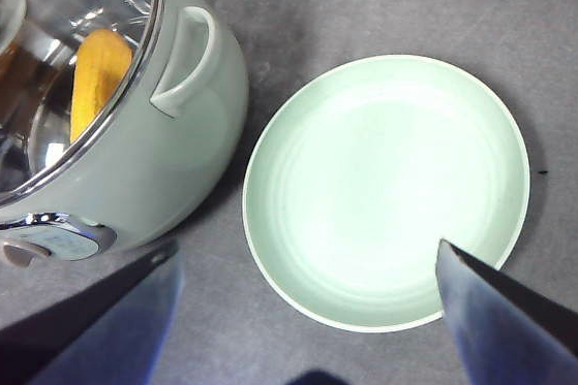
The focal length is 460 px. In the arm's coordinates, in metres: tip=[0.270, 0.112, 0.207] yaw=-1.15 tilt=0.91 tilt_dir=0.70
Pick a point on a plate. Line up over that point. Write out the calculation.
Plate: at (395, 155)
Going straight down, the gripper lands at: (412, 341)
Error right in the picture ≈ 0.002 m
Error up in the picture ≈ 0.127 m
Picture right, in the arm's axes = (cos(yaw), sin(yaw)) = (cos(-1.15), sin(-1.15)) = (0.408, -0.913)
Picture up, in the arm's axes = (-sin(yaw), cos(yaw)) = (0.913, 0.408)
Move = error right · picture right + error up · picture up = 0.002 · (0.408, -0.913) + 0.127 · (0.913, 0.408) = (0.117, 0.050) m
Target = tip + move = (0.270, 0.112) + (0.117, 0.050) = (0.387, 0.162) m
Distance to move = √(0.117² + 0.050²) = 0.127 m
Lined up before the move (within 0.02 m)? 0.127 ≥ 0.02, so no
